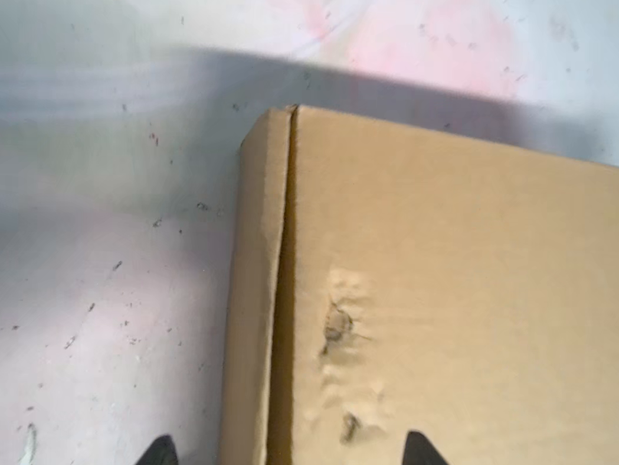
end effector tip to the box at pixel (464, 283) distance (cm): 11.5
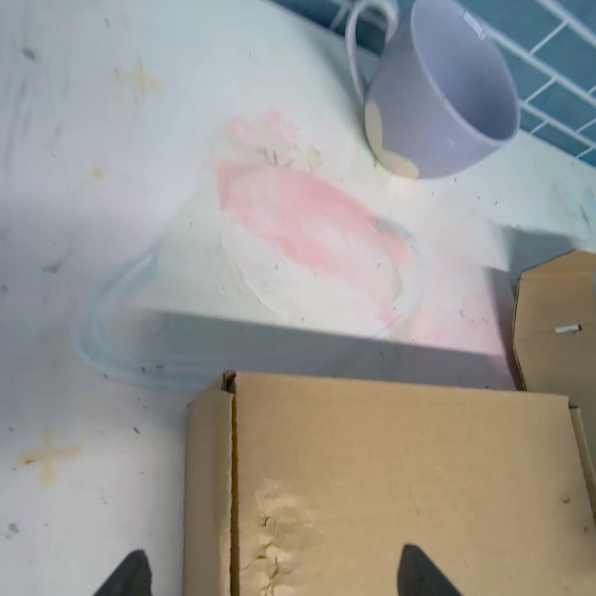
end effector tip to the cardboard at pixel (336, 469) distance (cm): 9.0
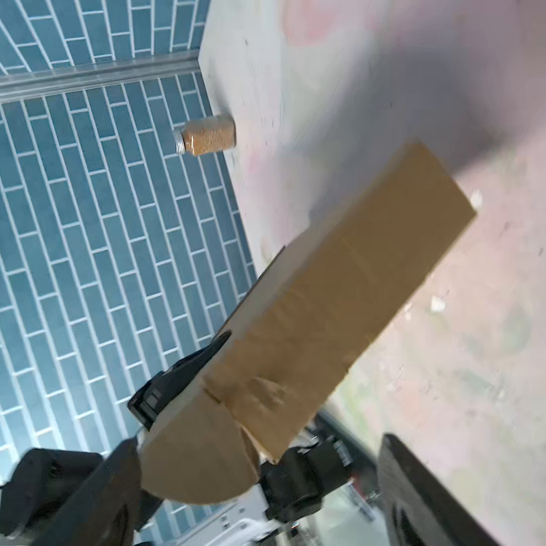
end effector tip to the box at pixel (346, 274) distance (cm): 9.7
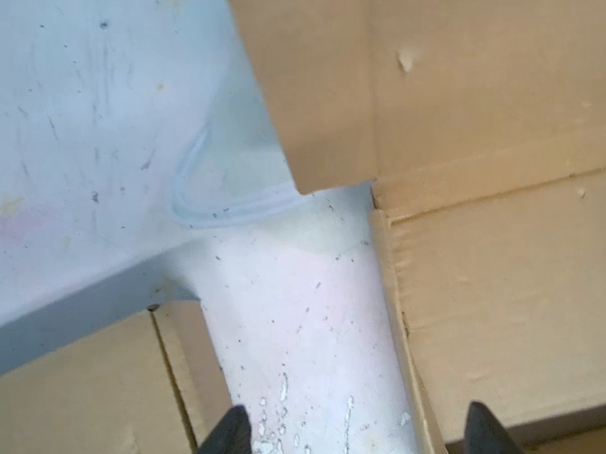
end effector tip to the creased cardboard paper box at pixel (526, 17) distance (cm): 15.6
